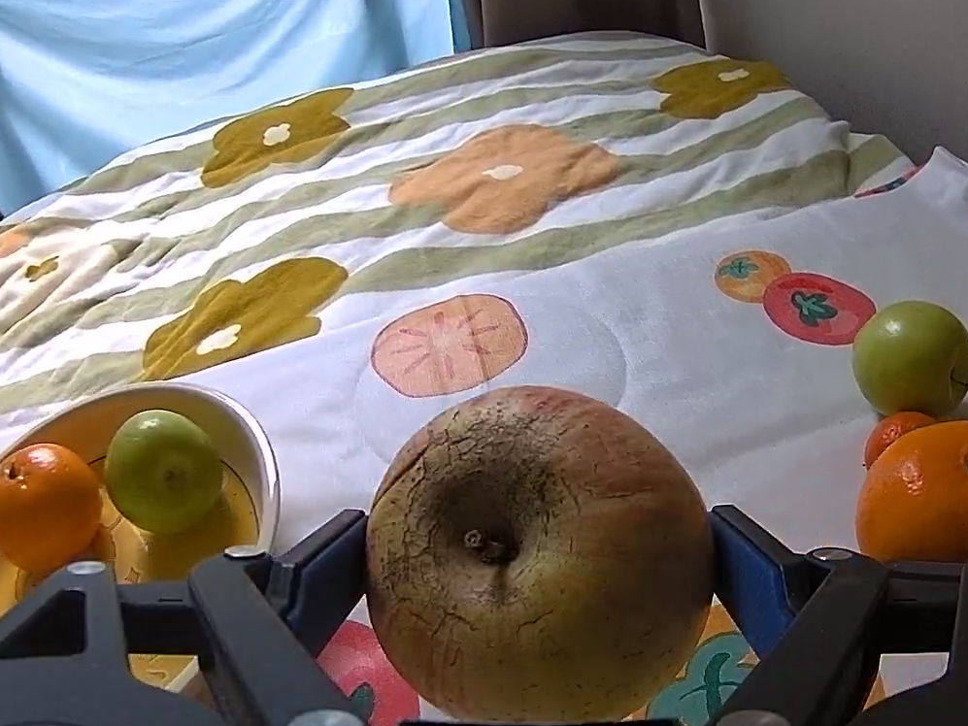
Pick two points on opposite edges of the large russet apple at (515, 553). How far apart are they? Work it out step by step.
Physical size: about 6.4 cm
Opposite edges: (367, 553), (712, 553)
Size in the image = 712 - 367 = 345 px
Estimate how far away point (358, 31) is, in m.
1.459
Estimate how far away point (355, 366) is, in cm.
37.2
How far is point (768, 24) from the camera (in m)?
1.228
